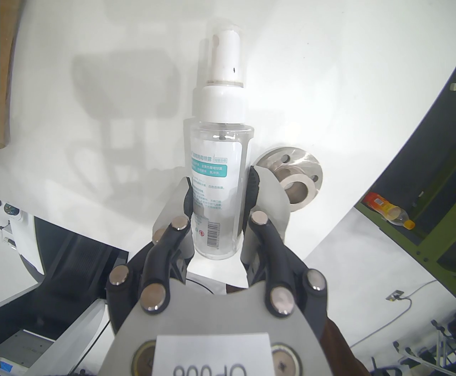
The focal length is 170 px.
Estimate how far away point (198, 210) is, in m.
0.109
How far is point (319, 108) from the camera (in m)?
0.117
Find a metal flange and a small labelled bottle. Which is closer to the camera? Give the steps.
Metal flange: pixel (298, 171), depth ≈ 12.2 cm
Small labelled bottle: pixel (221, 137), depth ≈ 8.7 cm
Comparison: 8.7 < 12.2
Closer to the camera: small labelled bottle
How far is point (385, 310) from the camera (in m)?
1.301
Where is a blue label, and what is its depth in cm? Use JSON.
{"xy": [206, 168], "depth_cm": 9.6}
